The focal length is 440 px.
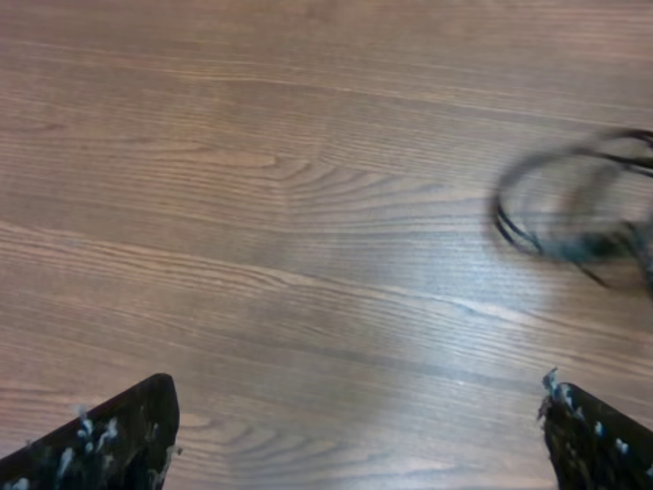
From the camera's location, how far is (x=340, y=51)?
511 millimetres

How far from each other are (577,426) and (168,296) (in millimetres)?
467

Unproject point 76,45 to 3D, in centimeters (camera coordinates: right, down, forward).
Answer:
(-29.6, -23.8, 55.4)

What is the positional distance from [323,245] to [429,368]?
6.65 inches

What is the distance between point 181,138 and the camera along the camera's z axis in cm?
51.8

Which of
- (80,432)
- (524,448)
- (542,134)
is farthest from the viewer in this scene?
(542,134)

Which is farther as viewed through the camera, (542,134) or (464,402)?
(542,134)

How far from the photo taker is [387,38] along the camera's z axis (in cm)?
50.6

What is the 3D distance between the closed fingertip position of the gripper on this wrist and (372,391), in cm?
37.5

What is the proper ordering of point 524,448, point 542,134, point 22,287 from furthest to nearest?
1. point 22,287
2. point 542,134
3. point 524,448

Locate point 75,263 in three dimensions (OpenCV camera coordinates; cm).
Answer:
(-27.4, 2.0, 51.1)

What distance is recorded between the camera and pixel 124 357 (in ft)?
1.602

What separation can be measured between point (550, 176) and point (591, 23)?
0.627 ft

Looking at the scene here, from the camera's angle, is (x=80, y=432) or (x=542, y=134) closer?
(x=80, y=432)

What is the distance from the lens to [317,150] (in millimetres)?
496

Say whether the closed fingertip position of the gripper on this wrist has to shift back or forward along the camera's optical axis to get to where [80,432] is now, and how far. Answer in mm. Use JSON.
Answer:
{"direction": "back", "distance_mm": 25}

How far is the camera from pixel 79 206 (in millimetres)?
521

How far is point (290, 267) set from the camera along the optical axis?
0.479 m

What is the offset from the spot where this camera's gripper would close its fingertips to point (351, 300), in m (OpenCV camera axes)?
(0.019, 0.024, 0.371)

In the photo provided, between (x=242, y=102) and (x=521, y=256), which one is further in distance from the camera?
(x=242, y=102)

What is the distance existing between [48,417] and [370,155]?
44.0 cm

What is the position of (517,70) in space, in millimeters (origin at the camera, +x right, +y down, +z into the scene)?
(216, -198, 481)

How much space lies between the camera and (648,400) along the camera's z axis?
0.412 m

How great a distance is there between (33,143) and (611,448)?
0.627m

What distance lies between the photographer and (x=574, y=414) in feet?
0.261

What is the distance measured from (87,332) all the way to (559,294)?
50.3 centimetres

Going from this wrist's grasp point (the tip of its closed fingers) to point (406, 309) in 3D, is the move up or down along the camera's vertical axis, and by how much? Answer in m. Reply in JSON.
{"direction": "down", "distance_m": 0.034}
